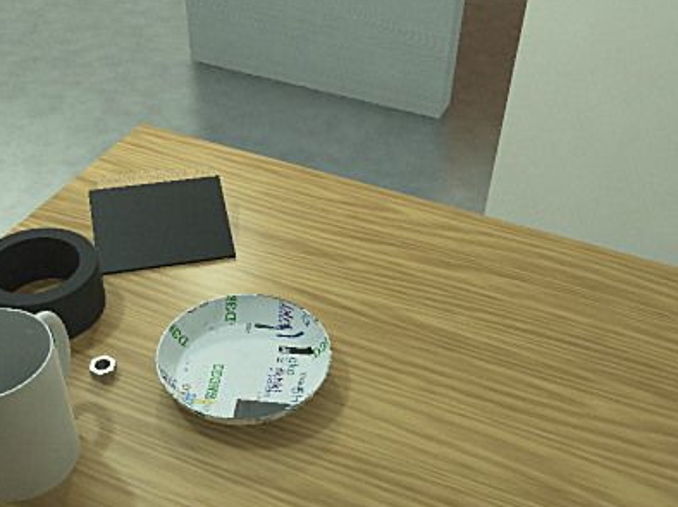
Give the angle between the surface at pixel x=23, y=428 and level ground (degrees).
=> 89
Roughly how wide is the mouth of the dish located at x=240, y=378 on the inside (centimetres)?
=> 14
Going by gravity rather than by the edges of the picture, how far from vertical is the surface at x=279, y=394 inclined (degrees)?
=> 90
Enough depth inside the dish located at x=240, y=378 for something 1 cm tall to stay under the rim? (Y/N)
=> Y
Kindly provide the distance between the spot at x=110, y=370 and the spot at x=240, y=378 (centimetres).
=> 10
